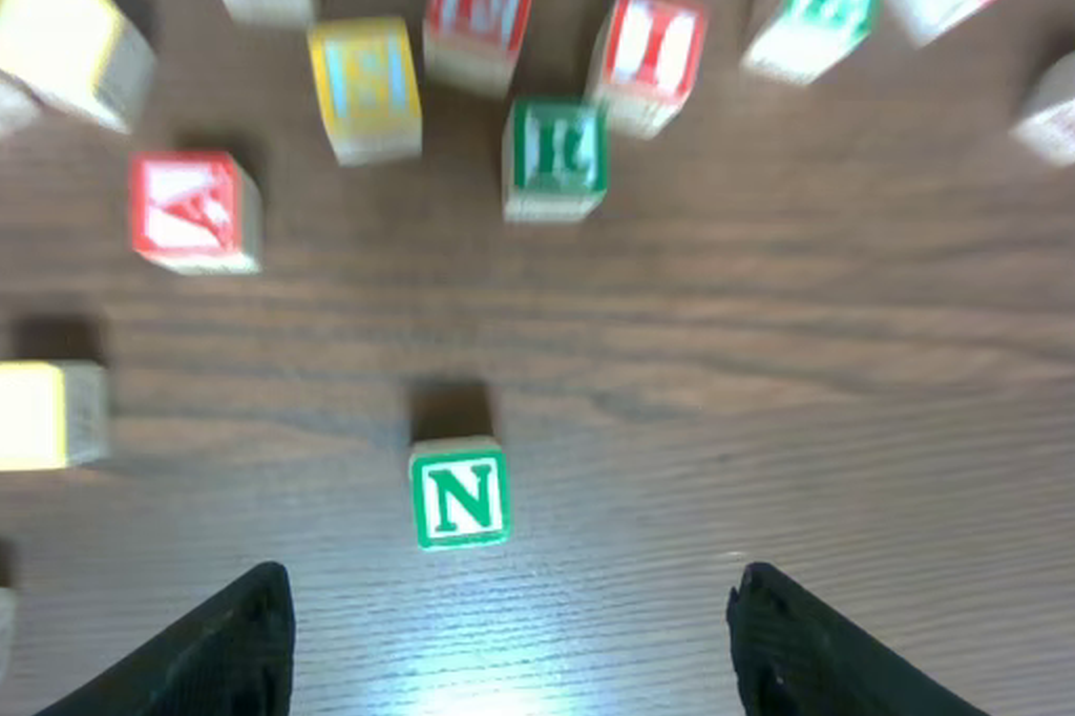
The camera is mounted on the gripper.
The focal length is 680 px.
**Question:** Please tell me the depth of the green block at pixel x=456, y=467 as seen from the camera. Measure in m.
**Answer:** 0.210 meters

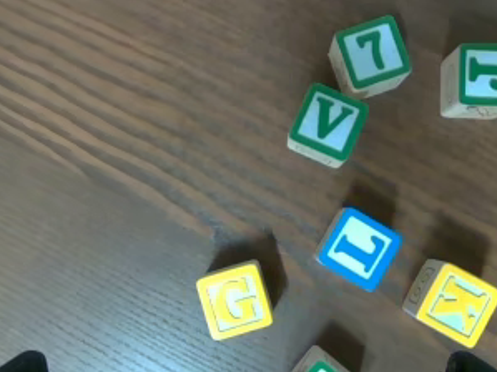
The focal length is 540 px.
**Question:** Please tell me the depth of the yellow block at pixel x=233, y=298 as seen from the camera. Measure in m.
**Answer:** 0.255 meters

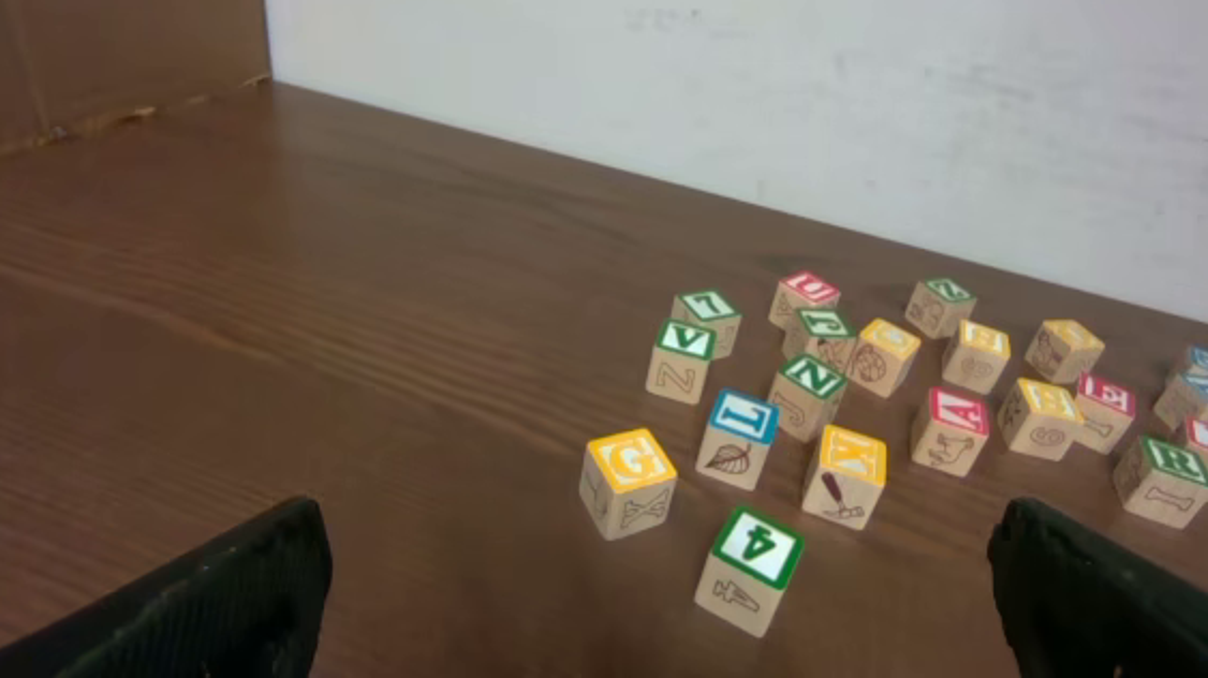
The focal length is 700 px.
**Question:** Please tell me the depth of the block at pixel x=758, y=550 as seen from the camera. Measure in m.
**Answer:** 0.265 meters

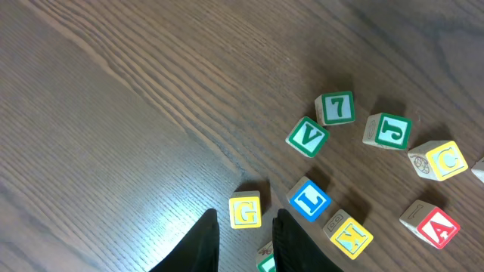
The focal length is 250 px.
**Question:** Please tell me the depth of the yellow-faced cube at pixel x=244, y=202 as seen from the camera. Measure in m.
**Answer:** 0.240 meters

